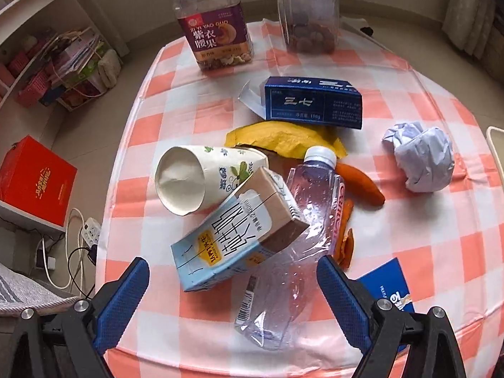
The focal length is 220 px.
**The paper cup wider than 2 centimeters?**
yes

**Consider the yellow wrapper. Is the tissue to its right or its left in the image?**
right

**The jar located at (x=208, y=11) won't move. To reach it, does the paper cup go up or down in the image?**
up

**Judging by the image, which way, down or up, should the tissue go to reach the jar?**
up

**In the wrist camera image, does the paper cup need to be moved right or left to be at the yellow wrapper?**
right

**Quick one: in the image, is the jar right of the tissue or left of it?**
left

